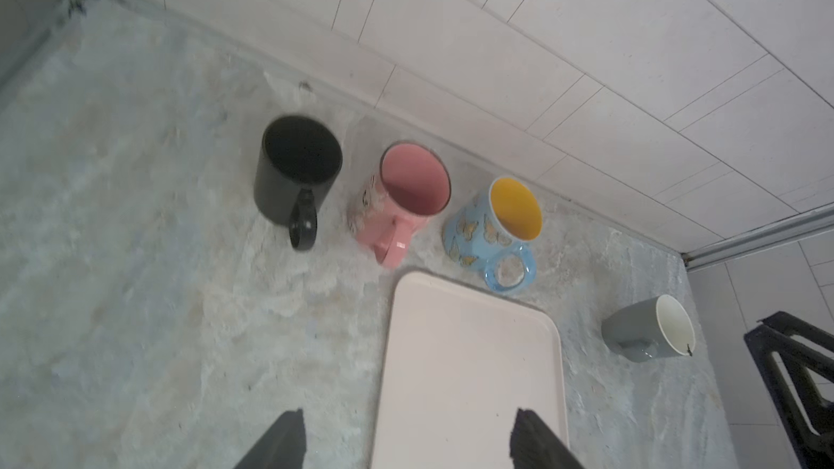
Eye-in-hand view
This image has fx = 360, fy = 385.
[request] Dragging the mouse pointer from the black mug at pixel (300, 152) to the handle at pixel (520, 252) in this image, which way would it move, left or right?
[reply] right
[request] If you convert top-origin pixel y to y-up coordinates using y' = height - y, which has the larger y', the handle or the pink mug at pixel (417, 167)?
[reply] the pink mug
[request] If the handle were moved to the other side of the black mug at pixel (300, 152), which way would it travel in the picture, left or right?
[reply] left
